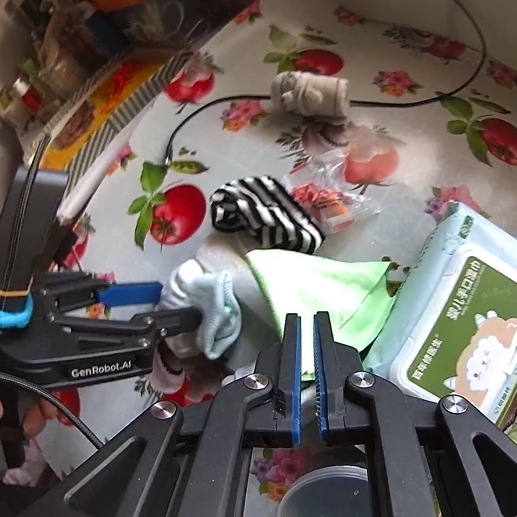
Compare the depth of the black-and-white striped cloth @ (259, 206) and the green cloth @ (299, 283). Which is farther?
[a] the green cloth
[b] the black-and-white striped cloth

[b] the black-and-white striped cloth

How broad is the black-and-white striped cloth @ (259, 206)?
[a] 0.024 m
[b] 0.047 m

[b] 0.047 m

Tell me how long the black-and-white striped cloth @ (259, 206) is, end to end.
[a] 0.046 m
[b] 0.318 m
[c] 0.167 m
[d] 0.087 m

[d] 0.087 m

